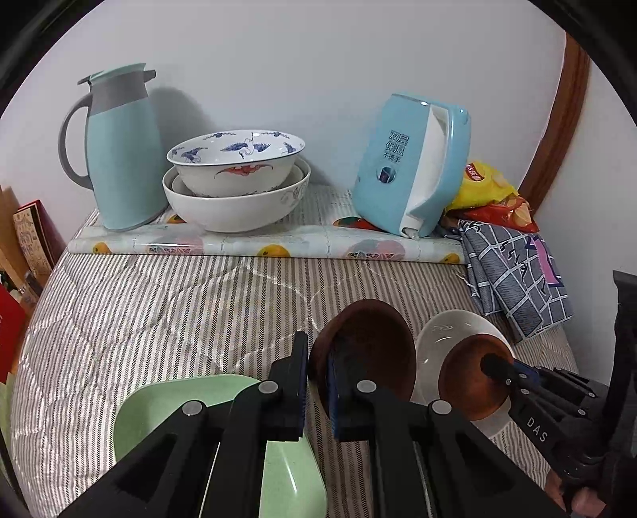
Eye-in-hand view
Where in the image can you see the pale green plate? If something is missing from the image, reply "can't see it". (159, 406)
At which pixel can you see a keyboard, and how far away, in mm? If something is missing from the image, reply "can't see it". can't see it
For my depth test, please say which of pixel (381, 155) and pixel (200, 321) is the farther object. pixel (381, 155)
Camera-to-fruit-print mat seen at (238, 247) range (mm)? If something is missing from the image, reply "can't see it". 269 mm
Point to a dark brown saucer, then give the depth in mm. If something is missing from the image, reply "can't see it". (370, 351), 129 mm
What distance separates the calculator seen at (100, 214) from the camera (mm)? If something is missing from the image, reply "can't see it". can't see it
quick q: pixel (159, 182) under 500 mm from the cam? yes
